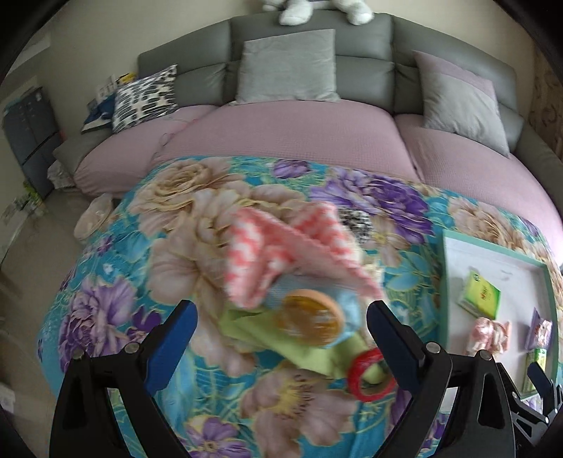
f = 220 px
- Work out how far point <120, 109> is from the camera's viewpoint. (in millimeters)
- About 750 millimeters
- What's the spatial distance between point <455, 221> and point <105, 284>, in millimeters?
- About 589 millimeters
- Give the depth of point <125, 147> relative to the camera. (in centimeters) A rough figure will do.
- About 68 centimeters
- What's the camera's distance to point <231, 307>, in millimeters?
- About 194 millimeters
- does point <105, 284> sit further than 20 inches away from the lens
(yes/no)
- No
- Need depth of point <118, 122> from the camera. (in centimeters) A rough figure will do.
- About 77 centimeters
